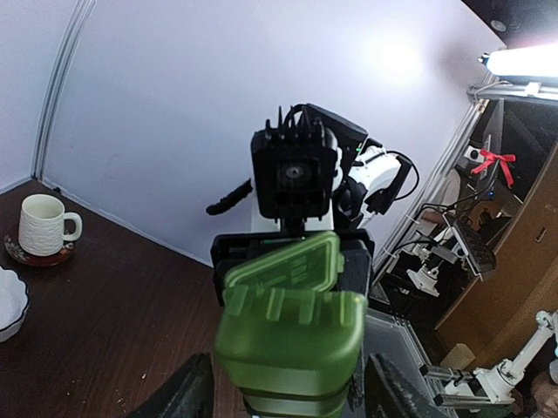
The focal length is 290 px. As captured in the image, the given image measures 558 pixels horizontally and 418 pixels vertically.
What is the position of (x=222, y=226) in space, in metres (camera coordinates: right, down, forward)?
(-0.165, 0.023, 0.746)

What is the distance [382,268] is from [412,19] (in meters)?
0.67

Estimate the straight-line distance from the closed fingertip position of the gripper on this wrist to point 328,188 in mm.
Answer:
85

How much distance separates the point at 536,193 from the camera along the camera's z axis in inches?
86.01

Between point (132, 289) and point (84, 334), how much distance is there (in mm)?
154

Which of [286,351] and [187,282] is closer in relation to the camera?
[286,351]

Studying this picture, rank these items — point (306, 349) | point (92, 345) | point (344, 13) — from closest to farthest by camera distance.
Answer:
1. point (306, 349)
2. point (92, 345)
3. point (344, 13)

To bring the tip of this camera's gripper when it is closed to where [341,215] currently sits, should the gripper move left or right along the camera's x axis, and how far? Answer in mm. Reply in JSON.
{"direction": "right", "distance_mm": 51}

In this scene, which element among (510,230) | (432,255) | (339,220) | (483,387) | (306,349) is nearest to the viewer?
(306,349)

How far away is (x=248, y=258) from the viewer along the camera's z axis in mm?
169

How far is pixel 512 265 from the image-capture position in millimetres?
2191

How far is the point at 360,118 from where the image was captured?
0.66 m

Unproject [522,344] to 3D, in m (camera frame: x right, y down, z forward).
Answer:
(1.974, 1.058, 1.751)

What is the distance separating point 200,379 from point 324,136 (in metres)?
0.11

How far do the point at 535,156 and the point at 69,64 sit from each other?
460.8cm

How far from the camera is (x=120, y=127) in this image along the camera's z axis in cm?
63.8

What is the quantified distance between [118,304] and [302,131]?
19.86 inches

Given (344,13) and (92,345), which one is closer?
(92,345)

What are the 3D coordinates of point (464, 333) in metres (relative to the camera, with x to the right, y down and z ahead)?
(1.751, 1.136, 2.386)

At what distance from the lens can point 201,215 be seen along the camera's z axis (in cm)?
73.3

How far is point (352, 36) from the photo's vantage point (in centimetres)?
58.0

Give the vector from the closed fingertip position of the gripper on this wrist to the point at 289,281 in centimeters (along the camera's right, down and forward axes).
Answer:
(0.0, -3.2, 0.4)

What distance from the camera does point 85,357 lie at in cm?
33.7

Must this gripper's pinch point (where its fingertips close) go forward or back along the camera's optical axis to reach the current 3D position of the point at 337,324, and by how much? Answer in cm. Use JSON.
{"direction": "back", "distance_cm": 2.6}

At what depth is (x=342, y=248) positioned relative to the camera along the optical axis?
0.559 feet

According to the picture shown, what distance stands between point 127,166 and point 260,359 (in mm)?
751

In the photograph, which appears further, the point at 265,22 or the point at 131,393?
the point at 265,22
